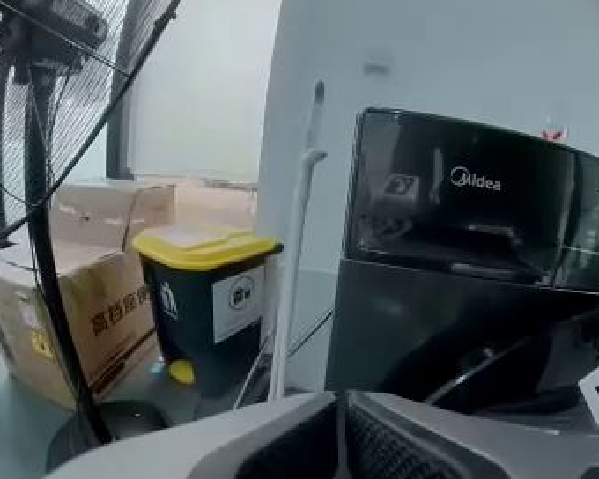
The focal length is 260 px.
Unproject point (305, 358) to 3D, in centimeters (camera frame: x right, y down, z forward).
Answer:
(1.6, 45.1, 95.4)

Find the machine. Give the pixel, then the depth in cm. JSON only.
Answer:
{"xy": [518, 254], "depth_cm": 19.6}

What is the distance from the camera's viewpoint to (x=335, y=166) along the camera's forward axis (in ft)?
3.188

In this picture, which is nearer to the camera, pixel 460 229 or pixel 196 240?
pixel 460 229

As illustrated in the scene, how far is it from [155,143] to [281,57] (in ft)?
2.938

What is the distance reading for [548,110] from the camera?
29.74 inches

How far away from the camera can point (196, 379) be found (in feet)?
2.973

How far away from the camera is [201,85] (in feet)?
4.248

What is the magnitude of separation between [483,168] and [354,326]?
19.2 cm

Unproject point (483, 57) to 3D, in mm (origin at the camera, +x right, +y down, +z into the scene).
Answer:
(677, -726, 775)

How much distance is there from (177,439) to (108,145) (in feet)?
6.044

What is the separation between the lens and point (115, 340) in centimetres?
91.4

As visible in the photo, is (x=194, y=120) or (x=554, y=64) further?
(x=194, y=120)

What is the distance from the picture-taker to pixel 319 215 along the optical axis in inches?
39.78

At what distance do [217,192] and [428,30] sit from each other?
122.7 centimetres

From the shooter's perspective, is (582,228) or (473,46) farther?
(473,46)

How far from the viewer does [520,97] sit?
775 mm

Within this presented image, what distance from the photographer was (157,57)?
4.249 ft
